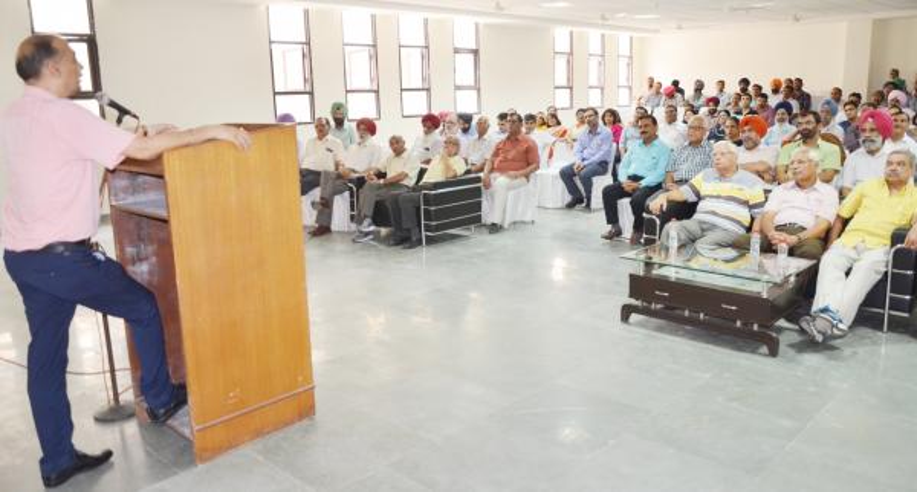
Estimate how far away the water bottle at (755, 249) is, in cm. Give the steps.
Edge pixels: (755, 232), (753, 269)
Actual size across the line of sight ≈ 21.8 cm
Apparent size = √((755 − 753)² + (269 − 232)²) = 37 px
Focal length ≈ 730 px
Distance = focal length × actual size ÷ apparent size = 730 × 21.8 ÷ 37 = 430.1 cm
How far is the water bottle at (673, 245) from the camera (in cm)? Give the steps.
Edge pixels: (674, 229), (671, 260)
Actual size across the line of sight ≈ 20.0 cm
Apparent size = √((674 − 671)² + (260 − 229)²) = 31 px
Distance = focal length × actual size ÷ apparent size = 730 × 20.0 ÷ 31 = 471.0 cm
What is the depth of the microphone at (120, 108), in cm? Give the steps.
Edge pixels: (95, 93), (139, 121)
Actual size across the line of sight ≈ 19.6 cm
Apparent size = √((139 − 95)² + (121 − 93)²) = 52 px
Distance = focal length × actual size ÷ apparent size = 730 × 19.6 ÷ 52 = 275.2 cm
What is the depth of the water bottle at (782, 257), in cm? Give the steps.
Edge pixels: (782, 243), (781, 274)
Actual size across the line of sight ≈ 18.8 cm
Apparent size = √((782 − 781)² + (274 − 243)²) = 31 px
Distance = focal length × actual size ÷ apparent size = 730 × 18.8 ÷ 31 = 442.7 cm
